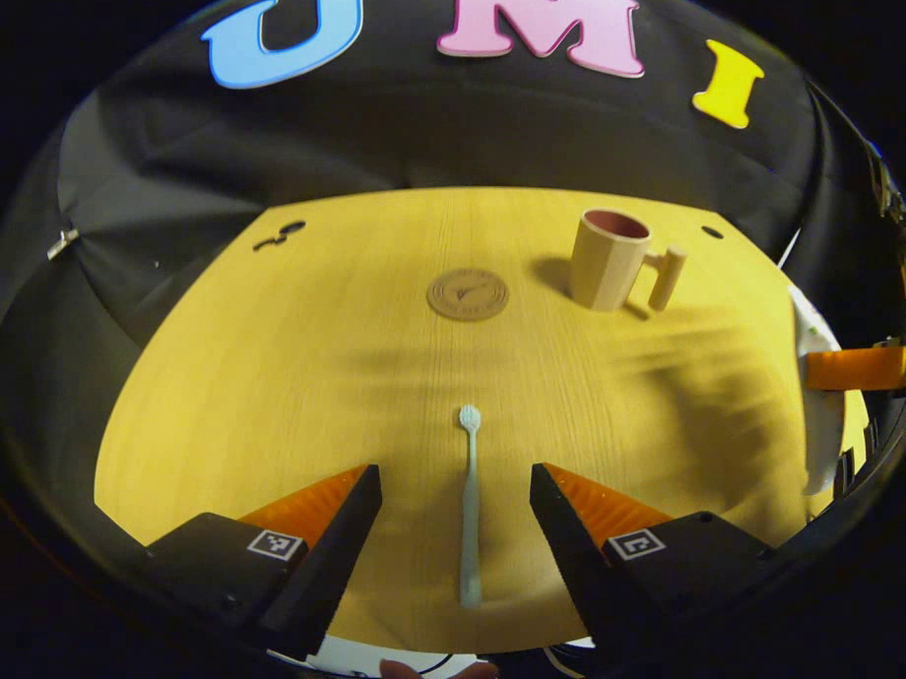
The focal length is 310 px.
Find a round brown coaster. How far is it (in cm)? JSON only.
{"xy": [468, 295], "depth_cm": 35.9}
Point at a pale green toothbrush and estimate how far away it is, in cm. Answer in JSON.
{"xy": [469, 502], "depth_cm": 19.2}
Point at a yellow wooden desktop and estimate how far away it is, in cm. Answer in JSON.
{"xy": [299, 364], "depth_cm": 28.6}
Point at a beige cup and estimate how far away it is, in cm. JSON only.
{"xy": [610, 260], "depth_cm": 26.9}
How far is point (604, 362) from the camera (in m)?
0.280
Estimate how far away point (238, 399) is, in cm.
25.3
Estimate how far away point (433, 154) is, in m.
0.509
